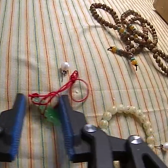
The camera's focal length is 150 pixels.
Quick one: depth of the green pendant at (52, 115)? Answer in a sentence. The green pendant at (52, 115) has a depth from the camera of 11.7 cm.
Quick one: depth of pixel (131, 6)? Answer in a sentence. Pixel (131, 6) has a depth from the camera of 24.6 cm.
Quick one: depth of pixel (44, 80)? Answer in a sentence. Pixel (44, 80) has a depth from the camera of 13.1 cm.
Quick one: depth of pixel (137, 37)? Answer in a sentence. Pixel (137, 37) has a depth from the camera of 18.9 cm.
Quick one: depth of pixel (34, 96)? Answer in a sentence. Pixel (34, 96) has a depth from the camera of 12.0 cm.
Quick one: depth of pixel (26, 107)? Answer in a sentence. Pixel (26, 107) has a depth from the camera of 11.2 cm.
